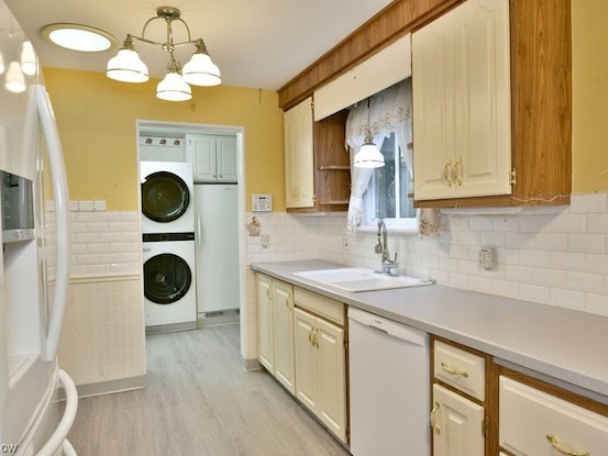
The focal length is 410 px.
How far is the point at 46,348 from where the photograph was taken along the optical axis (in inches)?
40.0

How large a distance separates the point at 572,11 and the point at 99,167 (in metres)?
3.05

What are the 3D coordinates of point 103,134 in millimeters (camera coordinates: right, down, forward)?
(-1534, -717, 3130)

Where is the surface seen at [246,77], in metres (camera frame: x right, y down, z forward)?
(-0.46, -1.22, 3.29)

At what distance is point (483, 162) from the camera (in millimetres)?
1624

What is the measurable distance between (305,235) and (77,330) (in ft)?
6.43

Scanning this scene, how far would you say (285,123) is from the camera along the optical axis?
3.63 m

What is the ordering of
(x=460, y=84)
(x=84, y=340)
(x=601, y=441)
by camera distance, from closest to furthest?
(x=601, y=441) < (x=460, y=84) < (x=84, y=340)

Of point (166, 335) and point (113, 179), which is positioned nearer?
point (113, 179)

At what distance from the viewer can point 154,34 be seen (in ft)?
8.14

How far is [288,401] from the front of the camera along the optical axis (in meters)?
2.95

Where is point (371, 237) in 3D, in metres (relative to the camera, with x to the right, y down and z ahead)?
(0.49, 0.07, 2.94)

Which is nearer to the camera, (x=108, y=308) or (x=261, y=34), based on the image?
(x=261, y=34)

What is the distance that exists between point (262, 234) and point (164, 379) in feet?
4.75

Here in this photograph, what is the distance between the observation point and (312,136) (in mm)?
3125

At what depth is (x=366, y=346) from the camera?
1940 millimetres

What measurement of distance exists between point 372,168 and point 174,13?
1569mm

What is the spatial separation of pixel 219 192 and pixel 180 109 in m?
1.68

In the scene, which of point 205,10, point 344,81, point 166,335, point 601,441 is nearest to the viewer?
point 601,441

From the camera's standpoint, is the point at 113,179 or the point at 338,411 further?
the point at 113,179

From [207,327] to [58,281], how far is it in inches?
157

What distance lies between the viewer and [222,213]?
4.91 meters

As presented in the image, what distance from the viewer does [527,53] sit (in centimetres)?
148
